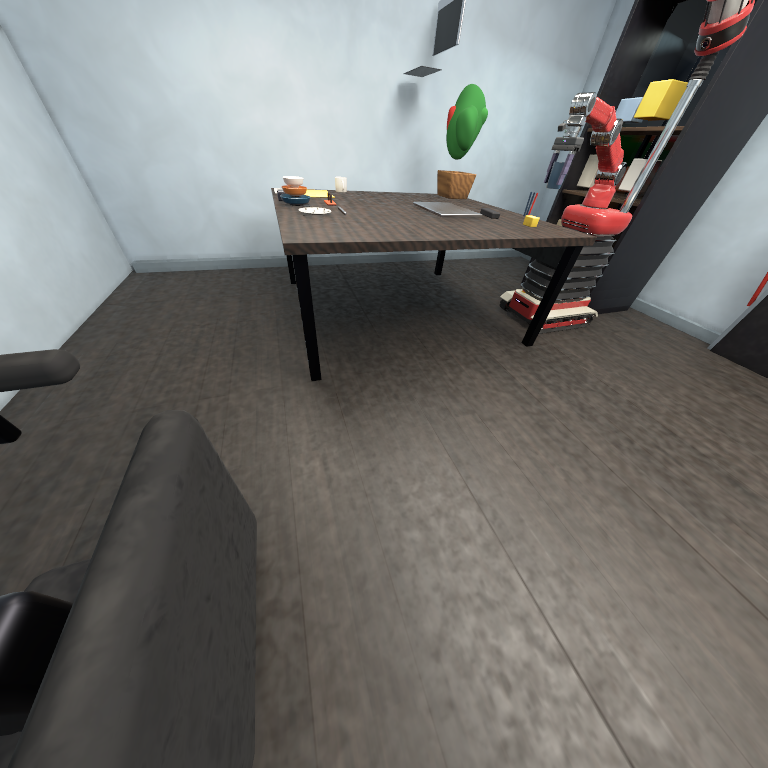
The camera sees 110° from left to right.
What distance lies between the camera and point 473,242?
51.39 inches

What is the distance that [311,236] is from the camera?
1149 mm

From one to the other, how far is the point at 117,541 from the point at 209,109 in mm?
3138

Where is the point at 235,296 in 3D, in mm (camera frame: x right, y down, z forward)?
(-1289, -760, 2336)

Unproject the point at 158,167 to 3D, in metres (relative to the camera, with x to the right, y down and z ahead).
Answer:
(-1.872, -1.798, 2.234)

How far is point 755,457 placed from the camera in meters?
1.362

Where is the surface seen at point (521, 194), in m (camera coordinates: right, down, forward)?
(1.718, -2.368, 3.362)

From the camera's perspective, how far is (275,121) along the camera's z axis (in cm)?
228.0

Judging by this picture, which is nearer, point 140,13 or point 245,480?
point 245,480

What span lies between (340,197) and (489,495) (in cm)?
220.4

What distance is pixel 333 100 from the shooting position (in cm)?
231.0

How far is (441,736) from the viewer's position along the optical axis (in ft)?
2.133

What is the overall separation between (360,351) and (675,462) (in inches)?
69.64

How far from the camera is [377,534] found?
97.9cm

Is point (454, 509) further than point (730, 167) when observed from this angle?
No

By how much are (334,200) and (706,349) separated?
10.263 ft

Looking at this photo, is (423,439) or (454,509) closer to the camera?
(454,509)

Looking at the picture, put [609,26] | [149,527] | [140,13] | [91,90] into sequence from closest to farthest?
1. [149,527]
2. [140,13]
3. [91,90]
4. [609,26]

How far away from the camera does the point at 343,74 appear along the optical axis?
2232mm

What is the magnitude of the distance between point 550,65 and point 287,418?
4113 mm

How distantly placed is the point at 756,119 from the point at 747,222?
64.1 centimetres

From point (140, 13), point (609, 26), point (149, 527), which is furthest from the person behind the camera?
point (609, 26)

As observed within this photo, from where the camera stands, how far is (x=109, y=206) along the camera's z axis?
2.288 m
